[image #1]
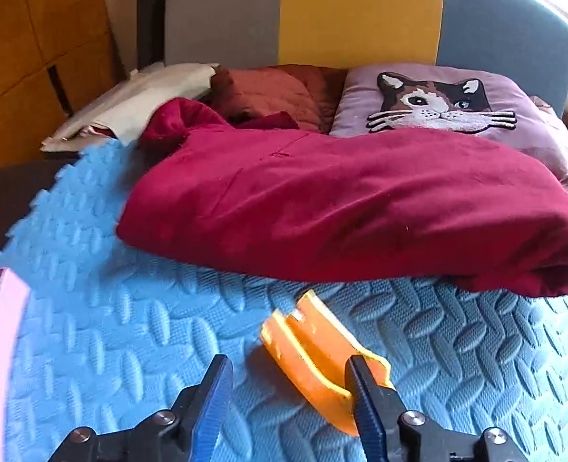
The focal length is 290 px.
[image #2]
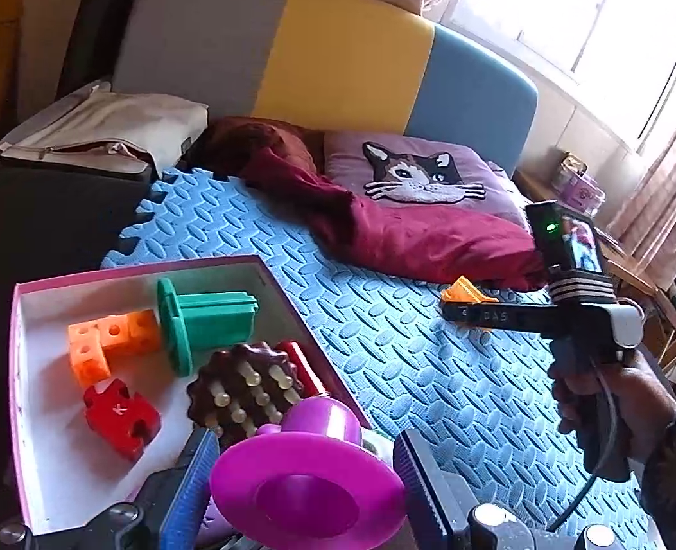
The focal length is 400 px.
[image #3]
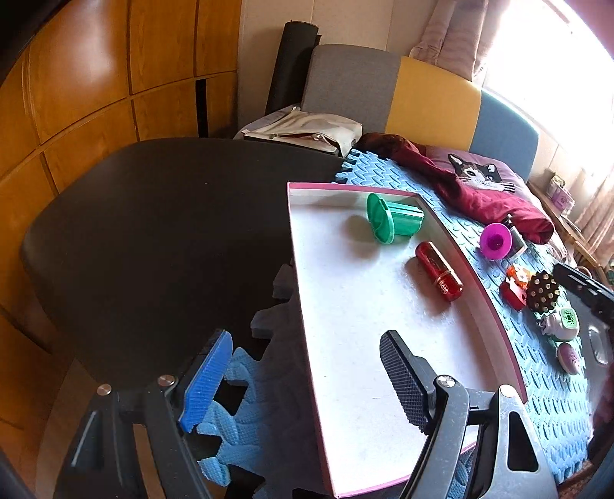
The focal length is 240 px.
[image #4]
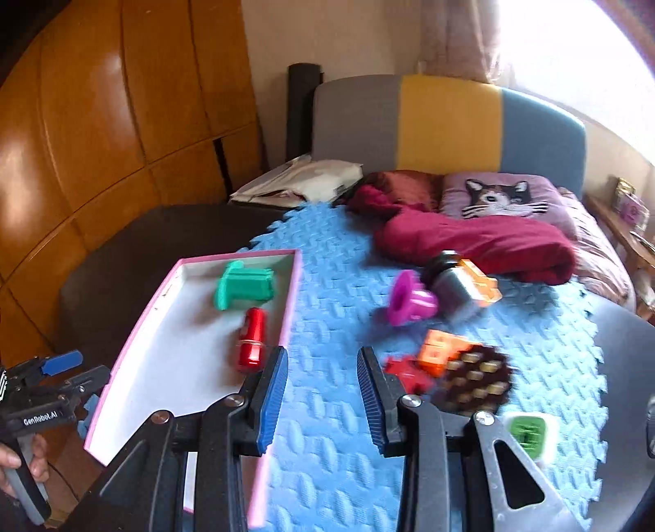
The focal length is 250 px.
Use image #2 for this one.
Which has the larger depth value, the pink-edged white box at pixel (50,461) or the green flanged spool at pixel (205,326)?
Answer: The green flanged spool
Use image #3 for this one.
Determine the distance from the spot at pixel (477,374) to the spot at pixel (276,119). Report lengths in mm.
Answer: 853 millimeters
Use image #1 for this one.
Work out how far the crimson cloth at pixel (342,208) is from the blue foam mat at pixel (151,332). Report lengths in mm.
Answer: 126 millimeters
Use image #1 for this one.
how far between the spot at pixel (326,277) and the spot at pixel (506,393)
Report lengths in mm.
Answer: 130 millimeters
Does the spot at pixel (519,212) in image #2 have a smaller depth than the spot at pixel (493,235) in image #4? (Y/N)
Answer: N
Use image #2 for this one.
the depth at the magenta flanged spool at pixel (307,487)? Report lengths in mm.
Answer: 106 millimeters
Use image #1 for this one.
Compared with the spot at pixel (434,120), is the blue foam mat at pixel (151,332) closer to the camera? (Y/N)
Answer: Y
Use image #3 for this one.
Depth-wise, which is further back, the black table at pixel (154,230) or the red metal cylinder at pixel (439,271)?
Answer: The black table
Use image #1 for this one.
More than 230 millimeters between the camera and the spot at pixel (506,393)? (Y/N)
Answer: N
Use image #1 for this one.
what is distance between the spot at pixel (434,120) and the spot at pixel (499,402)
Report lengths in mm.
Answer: 399 millimeters
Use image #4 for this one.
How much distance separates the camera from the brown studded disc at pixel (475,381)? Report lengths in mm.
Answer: 152 millimeters
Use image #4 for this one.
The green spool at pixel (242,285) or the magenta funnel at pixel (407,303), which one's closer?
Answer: The magenta funnel
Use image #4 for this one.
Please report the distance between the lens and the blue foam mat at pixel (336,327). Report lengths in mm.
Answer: 259 millimeters
